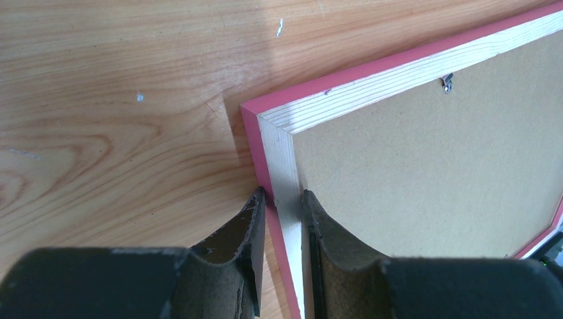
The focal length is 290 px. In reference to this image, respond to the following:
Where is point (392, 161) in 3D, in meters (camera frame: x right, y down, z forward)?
(0.068, -0.001, 0.184)

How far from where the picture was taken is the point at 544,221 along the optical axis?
1.298ft

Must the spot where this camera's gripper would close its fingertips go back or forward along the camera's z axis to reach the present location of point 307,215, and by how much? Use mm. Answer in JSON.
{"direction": "back", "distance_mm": 40}

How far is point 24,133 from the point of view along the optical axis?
95 millimetres

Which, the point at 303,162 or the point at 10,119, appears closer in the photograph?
the point at 10,119

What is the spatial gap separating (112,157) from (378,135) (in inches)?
5.33

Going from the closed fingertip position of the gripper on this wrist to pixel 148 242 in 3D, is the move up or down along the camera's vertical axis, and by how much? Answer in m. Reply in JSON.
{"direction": "down", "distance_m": 0.020}

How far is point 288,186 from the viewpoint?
0.476ft

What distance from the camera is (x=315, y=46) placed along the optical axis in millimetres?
136

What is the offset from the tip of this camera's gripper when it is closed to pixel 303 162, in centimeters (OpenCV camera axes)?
(1.0, -1.7, 0.1)

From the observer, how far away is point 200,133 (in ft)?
0.409

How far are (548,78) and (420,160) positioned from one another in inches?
6.10

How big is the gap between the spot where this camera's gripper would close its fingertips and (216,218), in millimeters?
36

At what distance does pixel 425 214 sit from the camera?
9.11 inches

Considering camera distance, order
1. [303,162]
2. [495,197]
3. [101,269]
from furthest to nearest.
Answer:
1. [495,197]
2. [303,162]
3. [101,269]

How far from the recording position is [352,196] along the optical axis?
17.9 centimetres

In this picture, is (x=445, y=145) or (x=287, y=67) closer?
(x=287, y=67)

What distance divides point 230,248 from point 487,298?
5.9 cm

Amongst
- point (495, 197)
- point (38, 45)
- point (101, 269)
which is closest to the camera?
point (101, 269)

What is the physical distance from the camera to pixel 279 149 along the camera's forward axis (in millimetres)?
133

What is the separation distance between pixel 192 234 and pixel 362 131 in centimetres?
10.5

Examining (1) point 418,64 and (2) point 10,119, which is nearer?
(2) point 10,119

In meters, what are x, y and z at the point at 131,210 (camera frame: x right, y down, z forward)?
(-0.067, 0.021, 0.122)

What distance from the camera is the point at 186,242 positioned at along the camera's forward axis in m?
0.141

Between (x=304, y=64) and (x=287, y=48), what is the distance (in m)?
0.012

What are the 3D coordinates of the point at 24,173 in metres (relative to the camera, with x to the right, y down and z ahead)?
(-0.091, 0.004, 0.099)
